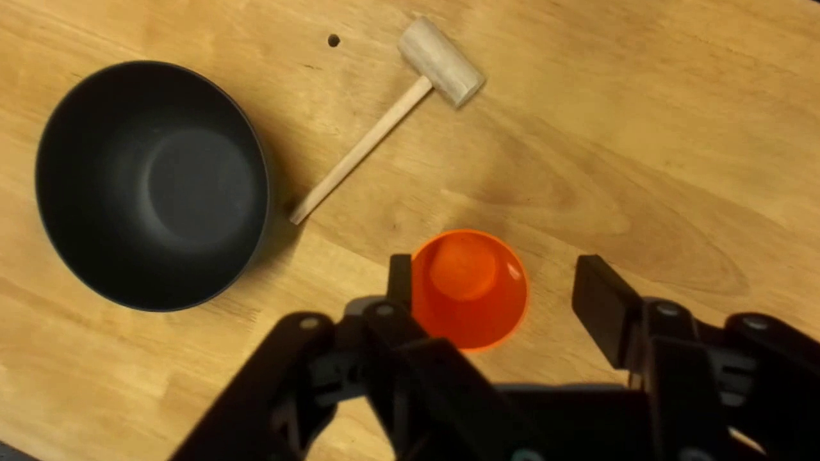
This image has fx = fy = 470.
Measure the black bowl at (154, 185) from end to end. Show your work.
Actual span ≈ 17.3 cm
Opposite edges: (124, 62), (179, 310)
Apparent span = √((179 - 124)² + (310 - 62)²) = 254 px
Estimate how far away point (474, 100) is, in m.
0.355
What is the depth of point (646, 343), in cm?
10.3
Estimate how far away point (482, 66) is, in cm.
35.1
